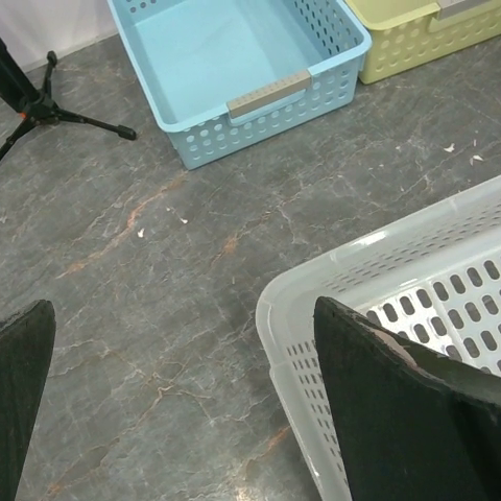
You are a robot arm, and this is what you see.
The grey handle strip at <283, 88> is located 31.9 cm from the end effector's fingertips.
Compared with the jaws, the container at <422, 30> is off to the right.
Measured along the approach axis, the fingertips are short of the container at <422, 30> by 35.4 cm.
